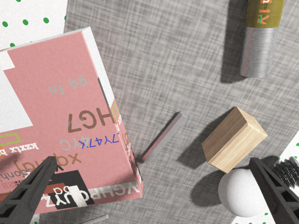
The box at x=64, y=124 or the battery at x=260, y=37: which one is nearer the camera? The battery.
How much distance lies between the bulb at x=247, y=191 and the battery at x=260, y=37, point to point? 12.3 centimetres.
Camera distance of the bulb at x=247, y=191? 19.6 centimetres.
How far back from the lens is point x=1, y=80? 16.8 centimetres.
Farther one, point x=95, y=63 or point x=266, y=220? Point x=266, y=220.
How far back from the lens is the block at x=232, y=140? 17.9 centimetres.
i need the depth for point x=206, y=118 20.4 centimetres.
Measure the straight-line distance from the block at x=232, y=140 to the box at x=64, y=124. 13.2 centimetres.
